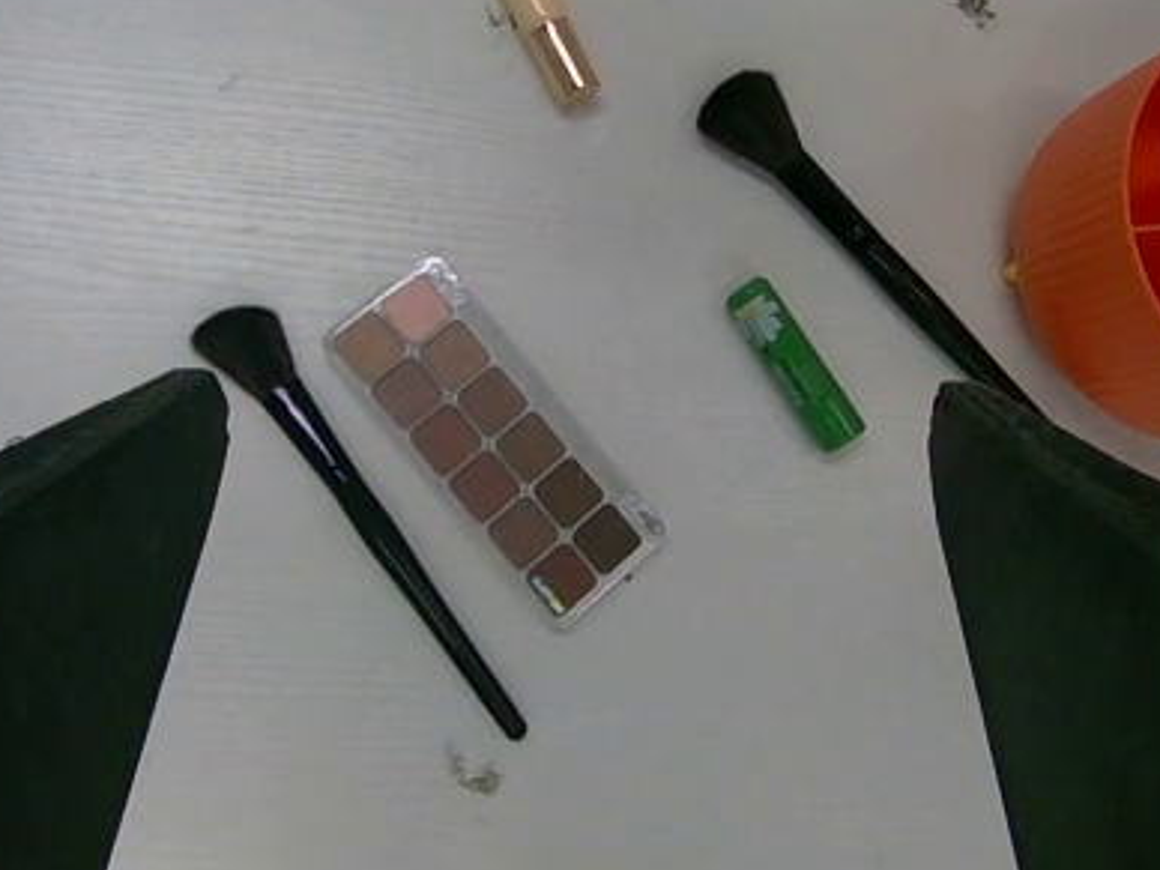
Q: Suppose the eyeshadow palette and the green tube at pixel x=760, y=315 swapped spots. In the image, which side of the green tube would the eyeshadow palette then be on: left or right?
A: right
Q: Hit the green tube from its right side, as seen in the image: would it move toward the picture's middle?
A: yes
